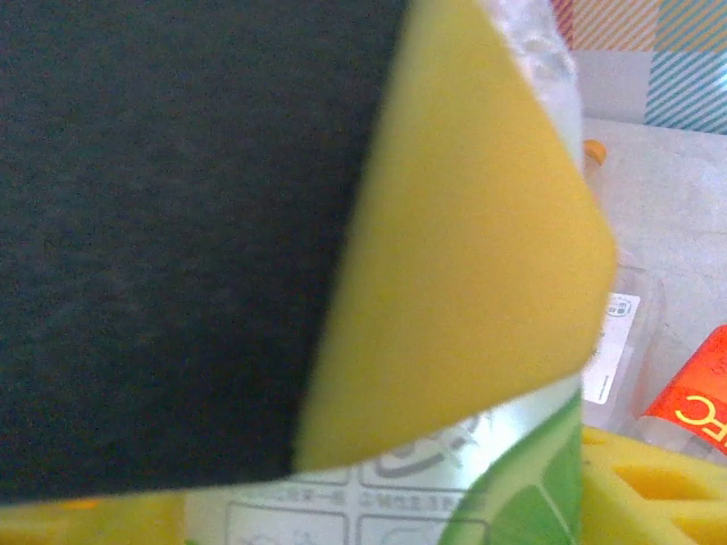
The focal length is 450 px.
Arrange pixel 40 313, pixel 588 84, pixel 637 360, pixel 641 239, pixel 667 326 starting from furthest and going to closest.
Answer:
pixel 588 84, pixel 641 239, pixel 667 326, pixel 637 360, pixel 40 313

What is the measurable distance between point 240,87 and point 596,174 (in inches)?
20.28

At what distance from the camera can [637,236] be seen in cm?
39.3

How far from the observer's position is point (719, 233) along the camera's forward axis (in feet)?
1.21

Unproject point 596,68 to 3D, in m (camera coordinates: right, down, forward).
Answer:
(0.276, -0.237, 0.511)

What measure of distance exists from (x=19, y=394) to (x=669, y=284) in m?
0.42

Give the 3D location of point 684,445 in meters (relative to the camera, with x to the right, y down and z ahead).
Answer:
(0.166, 0.087, 0.225)

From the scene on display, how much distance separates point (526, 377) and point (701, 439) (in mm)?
245

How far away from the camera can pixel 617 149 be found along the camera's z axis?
48.6 centimetres

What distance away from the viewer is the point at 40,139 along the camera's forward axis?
0.03m

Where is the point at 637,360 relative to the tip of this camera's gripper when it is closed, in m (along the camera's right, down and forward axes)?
(0.165, 0.016, 0.170)

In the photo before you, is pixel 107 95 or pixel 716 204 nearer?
pixel 107 95

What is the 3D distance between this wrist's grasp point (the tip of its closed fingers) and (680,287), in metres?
0.35

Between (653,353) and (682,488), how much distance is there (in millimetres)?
297

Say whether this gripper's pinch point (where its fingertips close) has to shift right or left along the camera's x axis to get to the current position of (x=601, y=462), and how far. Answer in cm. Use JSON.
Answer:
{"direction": "right", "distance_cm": 3.6}

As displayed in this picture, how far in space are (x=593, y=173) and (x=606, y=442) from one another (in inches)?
18.01

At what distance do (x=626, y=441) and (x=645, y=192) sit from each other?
43.6cm

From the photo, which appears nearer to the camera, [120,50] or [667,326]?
[120,50]

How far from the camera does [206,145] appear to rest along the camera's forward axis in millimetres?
32

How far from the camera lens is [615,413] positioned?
0.25 m

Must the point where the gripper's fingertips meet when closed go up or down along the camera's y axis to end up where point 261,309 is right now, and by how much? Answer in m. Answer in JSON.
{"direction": "up", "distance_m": 0.032}

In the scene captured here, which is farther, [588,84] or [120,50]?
[588,84]

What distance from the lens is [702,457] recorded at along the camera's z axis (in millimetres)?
219

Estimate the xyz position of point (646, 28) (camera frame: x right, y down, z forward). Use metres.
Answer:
(0.295, -0.251, 0.452)

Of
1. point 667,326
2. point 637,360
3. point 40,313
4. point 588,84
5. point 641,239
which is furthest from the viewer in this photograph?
point 588,84

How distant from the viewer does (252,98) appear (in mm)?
33

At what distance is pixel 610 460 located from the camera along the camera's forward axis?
0.07 meters
